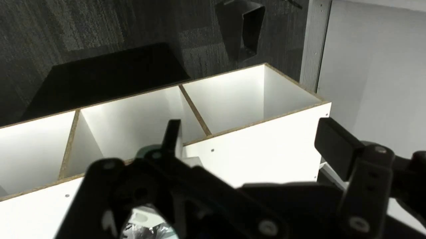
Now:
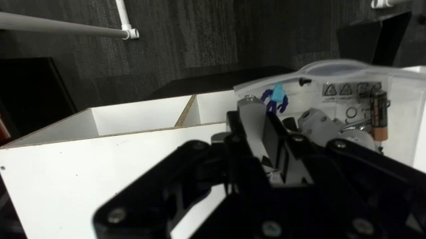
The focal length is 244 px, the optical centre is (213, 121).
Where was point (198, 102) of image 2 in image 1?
[84, 116]
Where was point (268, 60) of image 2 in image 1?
[155, 38]
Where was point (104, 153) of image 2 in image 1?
out of view
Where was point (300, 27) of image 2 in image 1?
[182, 4]
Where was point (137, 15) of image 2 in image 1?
out of view
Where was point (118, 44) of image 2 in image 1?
out of view
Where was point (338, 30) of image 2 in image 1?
[217, 5]
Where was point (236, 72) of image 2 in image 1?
[125, 53]
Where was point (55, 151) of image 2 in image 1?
out of view
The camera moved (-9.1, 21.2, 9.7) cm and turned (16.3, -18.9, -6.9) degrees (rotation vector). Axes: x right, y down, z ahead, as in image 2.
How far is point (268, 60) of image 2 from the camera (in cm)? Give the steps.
In image 1: (155, 38)
Lens distortion: small
Without the rotation = (155, 38) rotated by (-16.3, 18.9, 6.9) degrees = (243, 110)
Shift in y = 110 − 60 = 50 px
Pixels from centre = 110 − 121 = -11 px
Depth = (focal length × move down − pixels from centre × move ahead) / shift = (244 × 21.2 − (-11) × 9.7) / 50 = (5172.8 − (-106.7)) / 50 = 5279.5 / 50 = 105.6 cm
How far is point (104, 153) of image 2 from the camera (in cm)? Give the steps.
In image 1: out of view, so can't triangulate
Estimated depth ≈ 40.9 cm
